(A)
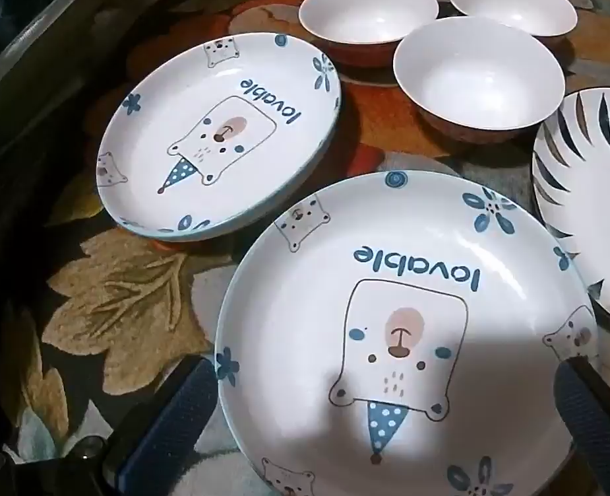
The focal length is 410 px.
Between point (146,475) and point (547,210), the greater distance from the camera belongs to point (547,210).
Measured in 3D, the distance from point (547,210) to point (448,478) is 158 mm.
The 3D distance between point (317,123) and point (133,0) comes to 376 mm.
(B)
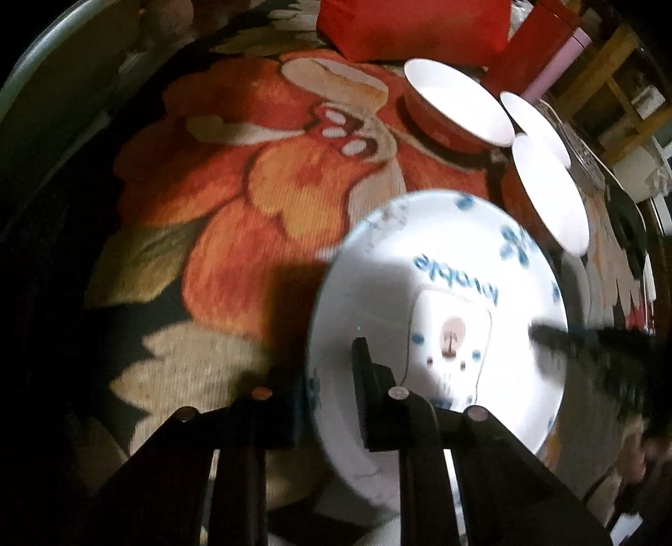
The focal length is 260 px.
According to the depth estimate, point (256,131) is 164 mm from the camera.
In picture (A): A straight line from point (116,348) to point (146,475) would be 198 mm long.
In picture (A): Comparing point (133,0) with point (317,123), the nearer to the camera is point (317,123).
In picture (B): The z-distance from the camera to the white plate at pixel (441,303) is 146 mm.
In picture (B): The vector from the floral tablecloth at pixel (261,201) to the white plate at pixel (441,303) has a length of 126 mm.
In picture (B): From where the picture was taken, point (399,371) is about 132 mm away.
